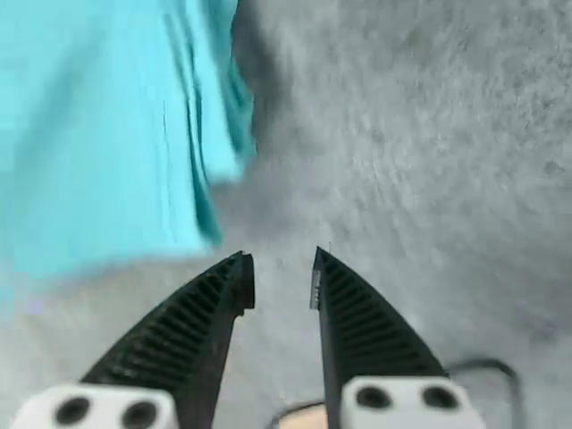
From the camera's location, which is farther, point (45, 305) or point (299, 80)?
point (45, 305)

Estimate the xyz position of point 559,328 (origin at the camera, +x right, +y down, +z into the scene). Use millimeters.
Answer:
(141, 61, 205)

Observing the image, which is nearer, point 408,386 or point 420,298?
point 408,386

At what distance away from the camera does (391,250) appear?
0.658ft

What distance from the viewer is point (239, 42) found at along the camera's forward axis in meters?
0.17

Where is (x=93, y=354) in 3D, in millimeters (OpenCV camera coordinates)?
(-111, 86, 241)

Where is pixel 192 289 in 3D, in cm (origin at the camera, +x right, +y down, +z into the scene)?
(-2.4, 2.2, 11.1)

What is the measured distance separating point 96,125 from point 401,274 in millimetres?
166

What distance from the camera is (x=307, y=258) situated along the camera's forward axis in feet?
0.68

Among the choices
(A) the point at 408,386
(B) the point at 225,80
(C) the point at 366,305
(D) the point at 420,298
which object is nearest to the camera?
(A) the point at 408,386

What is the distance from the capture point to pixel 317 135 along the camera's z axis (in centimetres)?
18.4

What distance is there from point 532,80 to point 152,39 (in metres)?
0.16

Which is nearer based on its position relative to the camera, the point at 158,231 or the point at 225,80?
the point at 225,80

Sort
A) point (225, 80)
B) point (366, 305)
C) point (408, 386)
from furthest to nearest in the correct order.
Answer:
point (225, 80) → point (366, 305) → point (408, 386)

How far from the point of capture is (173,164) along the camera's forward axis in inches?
7.57

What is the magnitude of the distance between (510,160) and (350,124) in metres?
0.07

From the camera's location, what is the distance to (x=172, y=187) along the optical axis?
197mm

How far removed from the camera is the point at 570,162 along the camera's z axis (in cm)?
17.8

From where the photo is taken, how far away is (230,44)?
0.566 ft

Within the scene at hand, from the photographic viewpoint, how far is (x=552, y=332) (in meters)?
0.21

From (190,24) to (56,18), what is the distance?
0.201 ft

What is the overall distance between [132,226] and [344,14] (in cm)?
14.2

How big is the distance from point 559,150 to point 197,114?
15.8 centimetres
